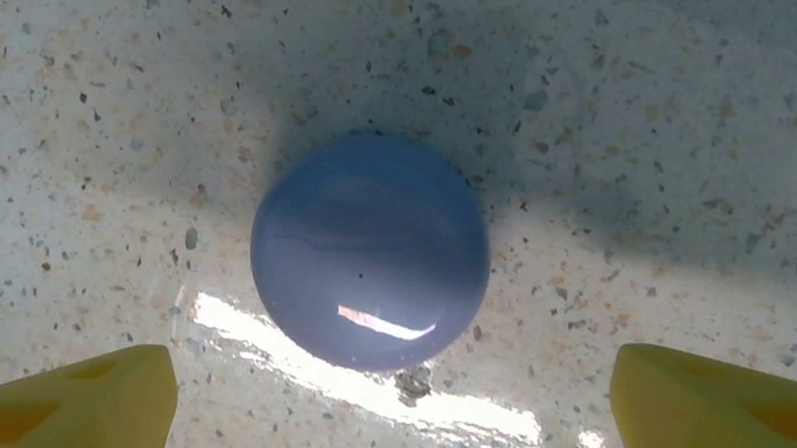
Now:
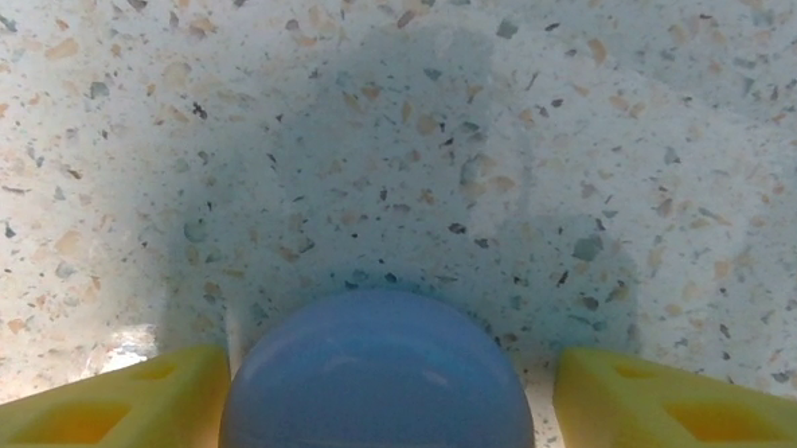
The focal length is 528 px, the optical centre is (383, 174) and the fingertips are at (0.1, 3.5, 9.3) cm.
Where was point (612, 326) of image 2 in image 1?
[561, 166]
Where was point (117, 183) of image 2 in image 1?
[170, 73]
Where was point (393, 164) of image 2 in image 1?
[374, 42]
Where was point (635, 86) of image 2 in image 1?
out of view
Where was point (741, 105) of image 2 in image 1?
out of view
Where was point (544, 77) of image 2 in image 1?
out of view
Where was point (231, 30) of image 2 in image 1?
out of view
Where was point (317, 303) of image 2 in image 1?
[319, 148]
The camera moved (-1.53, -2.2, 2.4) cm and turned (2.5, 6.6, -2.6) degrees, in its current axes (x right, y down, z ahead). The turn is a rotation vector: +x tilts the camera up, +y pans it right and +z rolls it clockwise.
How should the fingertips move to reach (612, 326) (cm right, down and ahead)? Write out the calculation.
Same point in image 1: (561, 166)
Lens distortion: small
Without the rotation = (561, 166) rotated by (-2.5, -6.6, 2.6) degrees = (495, 195)
Parallax in y = 195 − 326 = -131 px
Pixels from centre = 195 − 174 = 21 px
Depth = (focal length × move down − pixels from centre × move ahead) / parallax = (528 × (-2.2) − 21 × 2.4) / (-131) = (-1161.6 − 50.4) / (-131) = -1212 / (-131) = 9.3 cm
Right of the camera = (x − centre x) × depth / focal length = (612 − 383) × 9.3 / 528 = 4.0 cm
Down from the camera = (y − centre y) × depth / focal length = (326 − 174) × 9.3 / 528 = 2.7 cm
Offset = (right, down, depth) − fingertips = (4.0, 2.7, 9.3) − (0.1, 3.5, 9.3) = (3.9, -0.8, 0.0) cm
Between the fingers? maybe
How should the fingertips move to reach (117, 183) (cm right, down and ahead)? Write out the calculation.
Same point in image 1: (170, 73)
Lens distortion: small
Without the rotation = (170, 73) rotated by (-2.5, -6.6, 2.6) degrees = (102, 80)
Parallax in y = 80 − 183 = -103 px
Pixels from centre = 80 − 174 = -94 px
Depth = (focal length × move down − pixels from centre × move ahead) / parallax = (528 × (-2.2) − (-94) × 2.4) / (-103) = (-1161.6 − (-225.6)) / (-103) = -936 / (-103) = 9.1 cm
Right of the camera = (x − centre x) × depth / focal length = (117 − 383) × 9.1 / 528 = -4.6 cm
Down from the camera = (y − centre y) × depth / focal length = (183 − 174) × 9.1 / 528 = 0.2 cm
Offset = (right, down, depth) − fingertips = (-4.6, 0.2, 9.1) − (0.1, 3.5, 9.3) = (-4.7, -3.3, -0.2) cm
Between the fingers? no
